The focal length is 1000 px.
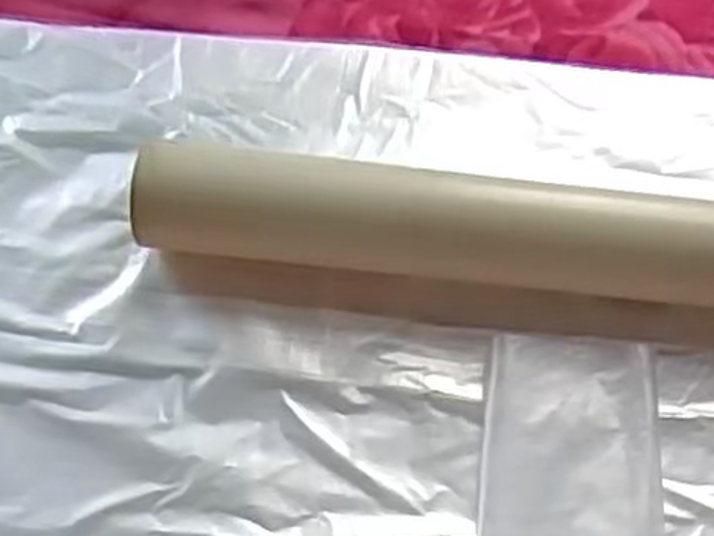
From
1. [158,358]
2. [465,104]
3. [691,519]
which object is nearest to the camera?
[691,519]

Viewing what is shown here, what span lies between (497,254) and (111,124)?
0.16 meters

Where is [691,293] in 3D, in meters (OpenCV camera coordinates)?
(0.125, 0.009, 0.363)

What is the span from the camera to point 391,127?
0.40 metres

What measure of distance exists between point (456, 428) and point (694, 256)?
113 mm

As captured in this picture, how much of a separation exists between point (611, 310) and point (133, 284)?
0.17 metres

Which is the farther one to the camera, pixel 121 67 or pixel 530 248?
pixel 121 67

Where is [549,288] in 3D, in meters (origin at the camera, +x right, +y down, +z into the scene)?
(0.070, 0.007, 0.356)

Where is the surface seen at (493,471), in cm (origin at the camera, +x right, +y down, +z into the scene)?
(4.6, 6.8, 33.2)

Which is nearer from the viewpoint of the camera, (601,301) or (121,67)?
(601,301)

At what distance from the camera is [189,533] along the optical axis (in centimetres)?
33.4

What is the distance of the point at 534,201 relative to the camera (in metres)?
0.36

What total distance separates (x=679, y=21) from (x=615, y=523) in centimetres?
22.4

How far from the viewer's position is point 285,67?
1.340 ft

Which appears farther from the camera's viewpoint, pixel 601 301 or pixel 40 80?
pixel 40 80

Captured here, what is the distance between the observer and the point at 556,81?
1.333ft

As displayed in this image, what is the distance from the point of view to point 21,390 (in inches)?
14.07

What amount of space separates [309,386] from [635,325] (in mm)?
121

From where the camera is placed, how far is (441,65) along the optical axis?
0.41 m

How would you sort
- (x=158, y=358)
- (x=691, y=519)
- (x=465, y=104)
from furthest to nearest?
(x=465, y=104) → (x=158, y=358) → (x=691, y=519)

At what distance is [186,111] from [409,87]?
8.8 cm

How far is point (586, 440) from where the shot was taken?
1.094 feet

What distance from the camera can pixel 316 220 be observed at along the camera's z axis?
1.112ft
